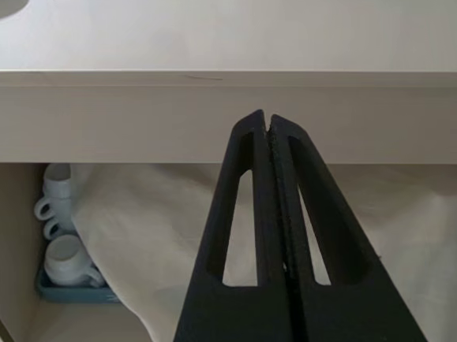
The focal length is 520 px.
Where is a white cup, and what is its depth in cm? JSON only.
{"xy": [69, 267], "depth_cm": 75.4}
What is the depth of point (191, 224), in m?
0.70
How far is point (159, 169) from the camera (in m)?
0.71
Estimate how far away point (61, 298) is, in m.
0.78
